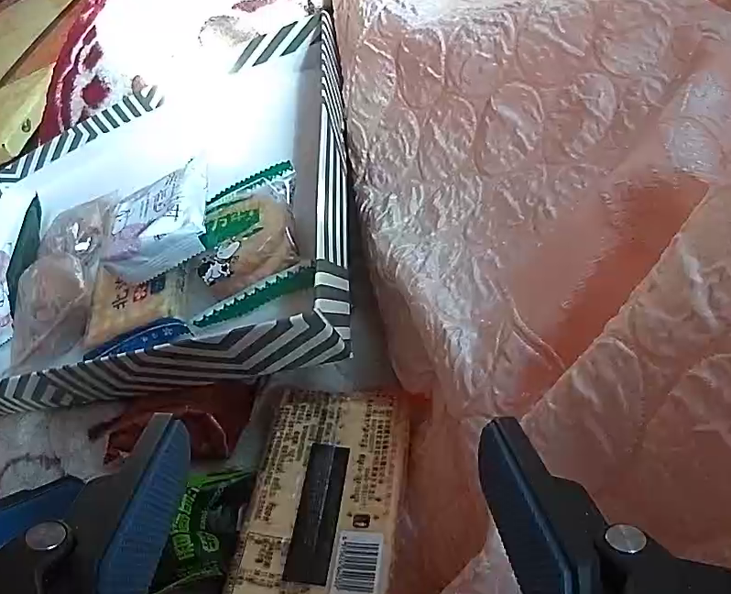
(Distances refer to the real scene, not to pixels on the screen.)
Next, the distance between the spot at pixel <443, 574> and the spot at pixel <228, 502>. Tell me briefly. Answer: roughly 8.6 centimeters
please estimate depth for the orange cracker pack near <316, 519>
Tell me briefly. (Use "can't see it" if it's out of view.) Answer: Somewhere near 18.6 centimeters.
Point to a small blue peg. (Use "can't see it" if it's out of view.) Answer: can't see it
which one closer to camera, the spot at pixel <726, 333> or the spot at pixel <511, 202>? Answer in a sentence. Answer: The spot at pixel <726, 333> is closer to the camera.
